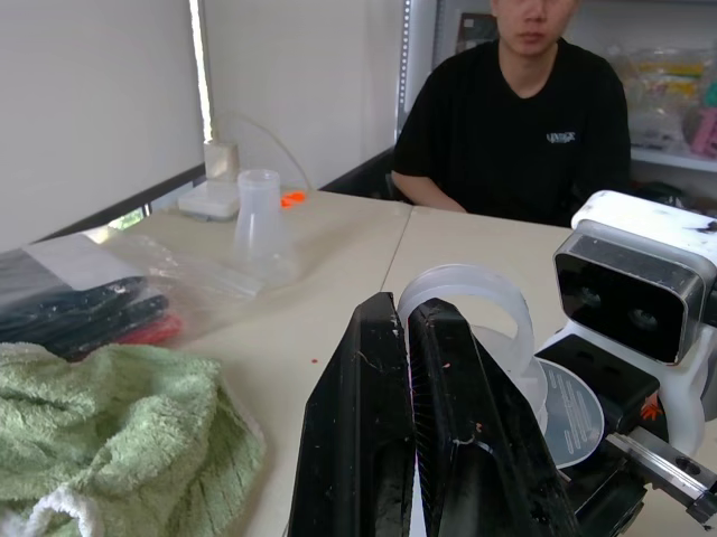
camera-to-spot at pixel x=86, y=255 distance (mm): 426
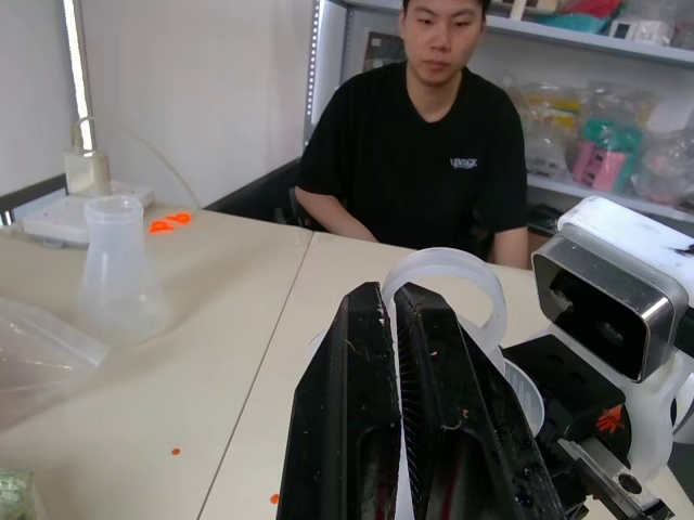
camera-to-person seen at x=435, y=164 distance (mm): 944
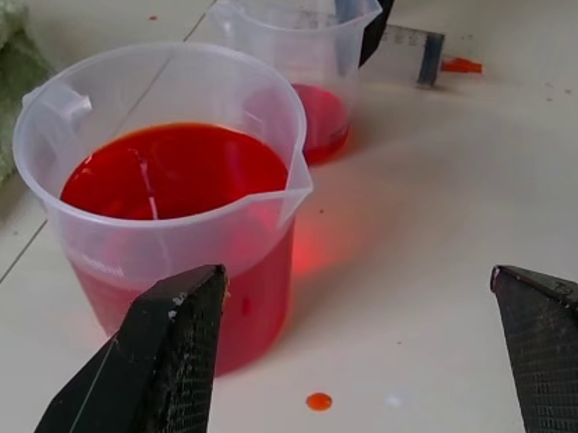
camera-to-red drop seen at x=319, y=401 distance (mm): 227
